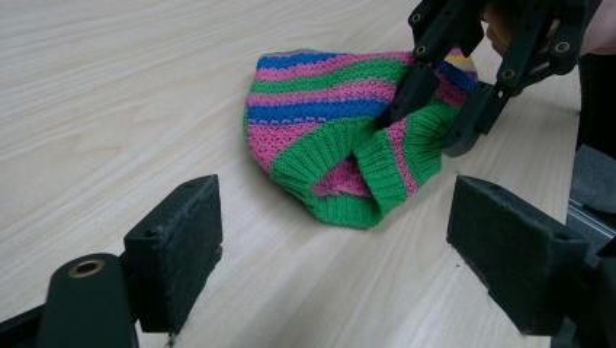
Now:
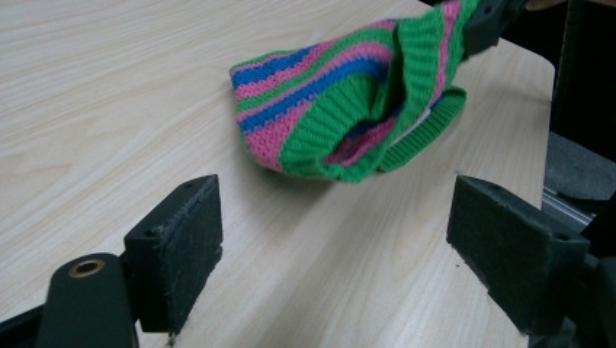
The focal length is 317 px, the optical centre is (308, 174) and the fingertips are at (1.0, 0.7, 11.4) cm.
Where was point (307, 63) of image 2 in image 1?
[329, 66]
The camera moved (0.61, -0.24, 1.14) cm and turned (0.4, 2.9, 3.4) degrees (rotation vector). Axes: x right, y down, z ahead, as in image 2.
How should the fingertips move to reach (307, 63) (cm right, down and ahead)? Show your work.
In image 1: (329, 66)
Lens distortion: small
Corrected for the turn = (329, 66) rotated by (-0.4, -2.9, -3.4) degrees = (307, 68)
Disparity in y = 68 − 63 = 5 px, too small to triangulate
Estimated depth ≈ 19.4 cm
Right of the camera = (x − centre x) × depth ÷ focal length = (307 − 308) × 19.4 ÷ 317 = -0.1 cm
Down from the camera = (y − centre y) × depth ÷ focal length = (63 − 174) × 19.4 ÷ 317 = -6.8 cm
From the fingertips = (right, down, depth) − fingertips = (-0.1, -6.8, 19.4) − (1.0, 0.7, 11.4) = (-1.1, -7.5, 8.0) cm
Would the fingertips close on that exact spot? no
